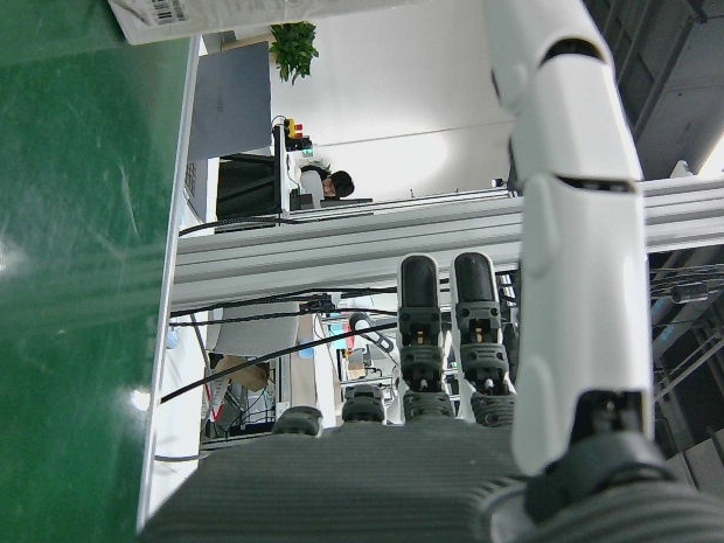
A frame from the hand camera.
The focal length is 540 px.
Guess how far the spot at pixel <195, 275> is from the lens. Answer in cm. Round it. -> 47 cm
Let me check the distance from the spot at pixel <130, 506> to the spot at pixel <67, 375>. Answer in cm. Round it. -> 7 cm
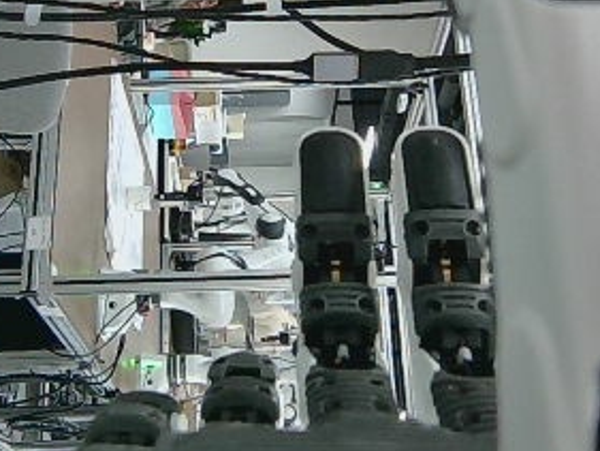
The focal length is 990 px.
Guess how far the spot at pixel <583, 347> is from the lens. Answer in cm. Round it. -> 7 cm
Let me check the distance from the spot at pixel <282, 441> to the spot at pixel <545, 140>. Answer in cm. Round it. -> 4 cm
